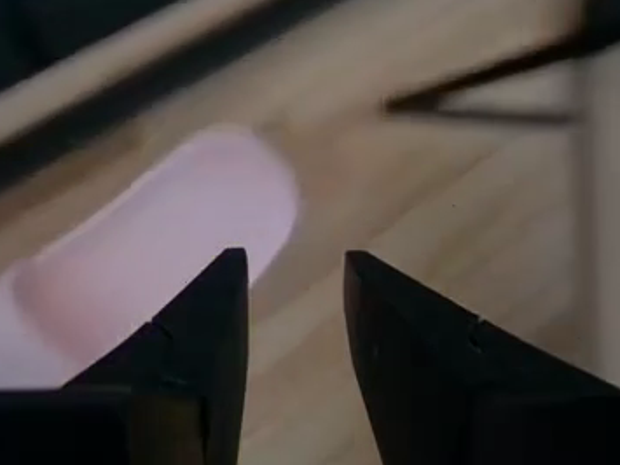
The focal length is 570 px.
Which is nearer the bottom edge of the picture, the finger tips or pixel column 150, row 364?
pixel column 150, row 364
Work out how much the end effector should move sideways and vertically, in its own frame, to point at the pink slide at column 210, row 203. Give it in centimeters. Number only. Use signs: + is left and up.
2.9, -5.2
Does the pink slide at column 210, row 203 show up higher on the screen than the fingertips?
yes
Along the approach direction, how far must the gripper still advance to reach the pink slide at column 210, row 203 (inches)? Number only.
6.7
